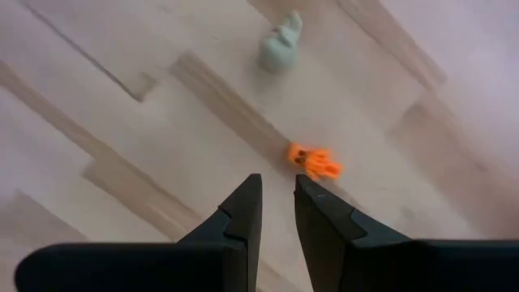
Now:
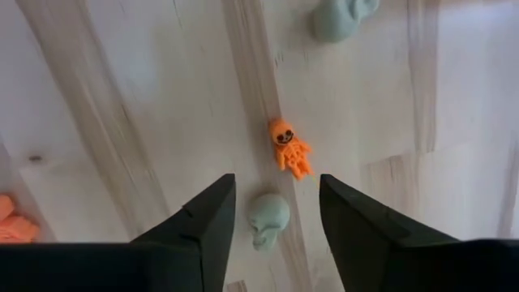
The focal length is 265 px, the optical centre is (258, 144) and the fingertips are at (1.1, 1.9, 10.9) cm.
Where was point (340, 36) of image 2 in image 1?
[289, 63]
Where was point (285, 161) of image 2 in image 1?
[314, 173]
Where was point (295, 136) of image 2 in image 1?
[309, 150]
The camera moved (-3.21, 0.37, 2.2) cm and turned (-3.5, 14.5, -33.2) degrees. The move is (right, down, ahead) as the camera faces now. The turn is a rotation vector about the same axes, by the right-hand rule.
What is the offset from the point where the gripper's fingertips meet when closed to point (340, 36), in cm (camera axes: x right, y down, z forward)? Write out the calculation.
Match in image 1: (289, 63)
Lens distortion: small
Without the rotation = (289, 63) rotated by (3.5, -14.5, 33.2) degrees = (269, 59)
Parallax in x = 269 - 340 = -71 px
Pixels from centre = 269 - 258 = 11 px
Depth = (focal length · move right - pixels from centre · move ahead) / parallax = (265 · (-3.21) - 11 · 2.2) / (-71) = (-850.65 - 24.2) / (-71) = -874.85 / (-71) = 12.3 cm
Right of the camera = (x - centre x) · depth / focal length = (340 - 258) · 12.3 / 265 = 3.8 cm
Down from the camera = (y - centre y) · depth / focal length = (36 - 144) · 12.3 / 265 = -5.0 cm
Offset = (right, down, depth) - fingertips = (3.8, -5.0, 12.3) - (1.1, 1.9, 10.9) = (2.7, -6.9, 1.4) cm
Between the fingers? no
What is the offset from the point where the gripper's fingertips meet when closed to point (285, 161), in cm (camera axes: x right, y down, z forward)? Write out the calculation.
Match in image 1: (314, 173)
Lens distortion: small
Without the rotation = (314, 173) rotated by (3.5, -14.5, 33.2) degrees = (230, 164)
Parallax in x = 230 - 285 = -55 px
Pixels from centre = 230 - 258 = -28 px
Depth = (focal length · move right - pixels from centre · move ahead) / parallax = (265 · (-3.21) - (-28) · 2.2) / (-55) = (-850.65 - (-61.6)) / (-55) = -789.05 / (-55) = 14.3 cm
Right of the camera = (x - centre x) · depth / focal length = (285 - 258) · 14.3 / 265 = 1.5 cm
Down from the camera = (y - centre y) · depth / focal length = (161 - 144) · 14.3 / 265 = 0.9 cm
Offset = (right, down, depth) - fingertips = (1.5, 0.9, 14.3) - (1.1, 1.9, 10.9) = (0.4, -1.0, 3.4) cm
Between the fingers? no
